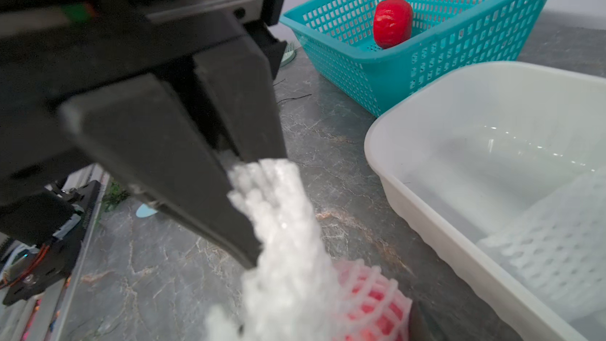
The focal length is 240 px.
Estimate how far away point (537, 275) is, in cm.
13.5
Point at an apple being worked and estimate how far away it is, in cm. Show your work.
Position in the image: (393, 18)
Edges: (373, 23), (412, 23)
Apparent size = 412 - 373 = 39 px
Actual size ≈ 6.4 cm
Depth = focal length × actual size / apparent size = 240 × 6.4 / 39 = 39.4 cm
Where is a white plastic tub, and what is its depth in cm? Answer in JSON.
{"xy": [478, 148], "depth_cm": 23.8}
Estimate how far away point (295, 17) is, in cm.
42.9
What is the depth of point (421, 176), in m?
0.235
